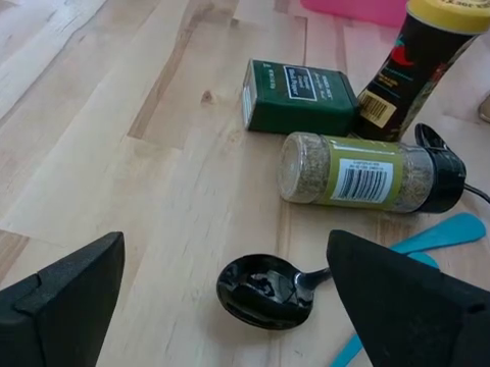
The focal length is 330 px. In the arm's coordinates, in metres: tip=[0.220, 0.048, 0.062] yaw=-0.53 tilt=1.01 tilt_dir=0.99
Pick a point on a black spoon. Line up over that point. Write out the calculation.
Black spoon: pixel (265, 290)
Spot straight below the gripper: (202, 316)
Error right in the picture ~ 0.028 m
Error up in the picture ~ 0.006 m
Picture right, in the arm's axes = (cos(yaw), sin(yaw)) = (cos(-0.53), sin(-0.53)) = (0.863, -0.506)
Picture up, in the arm's axes = (-sin(yaw), cos(yaw)) = (0.506, 0.863)
Move = error right * picture right + error up * picture up = 0.028 * (0.863, -0.506) + 0.006 * (0.506, 0.863) = (0.027, -0.009) m
New position = tip + move = (0.220, 0.048) + (0.027, -0.009) = (0.247, 0.039) m
Length of the move = sqrt(0.027**2 + (-0.009)**2) = 0.028 m
Lined up before the move (within 0.02 m)? 0.028 >= 0.02, so no
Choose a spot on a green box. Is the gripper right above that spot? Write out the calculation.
Green box: pixel (299, 98)
Spot straight below the gripper: (202, 316)
Error right in the picture ~ 0.070 m
Error up in the picture ~ 0.150 m
Picture right, in the arm's axes = (cos(yaw), sin(yaw)) = (cos(-0.53), sin(-0.53)) = (0.863, -0.506)
Picture up, in the arm's axes = (-sin(yaw), cos(yaw)) = (0.506, 0.863)
Move = error right * picture right + error up * picture up = 0.070 * (0.863, -0.506) + 0.150 * (0.506, 0.863) = (0.136, 0.094) m
New position = tip + move = (0.220, 0.048) + (0.136, 0.094) = (0.356, 0.142) m
Length of the move = sqrt(0.136**2 + 0.094**2) = 0.165 m
Lined up (within 0.02 m)? 0.165 >= 0.02, so no
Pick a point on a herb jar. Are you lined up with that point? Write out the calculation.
Herb jar: pixel (399, 177)
Spot straight below the gripper: (202, 316)
Error right in the picture ~ 0.115 m
Error up in the picture ~ 0.073 m
Picture right, in the arm's axes = (cos(yaw), sin(yaw)) = (cos(-0.53), sin(-0.53)) = (0.863, -0.506)
Picture up, in the arm's axes = (-sin(yaw), cos(yaw)) = (0.506, 0.863)
Move = error right * picture right + error up * picture up = 0.115 * (0.863, -0.506) + 0.073 * (0.506, 0.863) = (0.136, 0.005) m
New position = tip + move = (0.220, 0.048) + (0.136, 0.005) = (0.356, 0.053) m
Length of the move = sqrt(0.136**2 + 0.005**2) = 0.136 m
Lined up (within 0.02 m)? 0.136 >= 0.02, so no
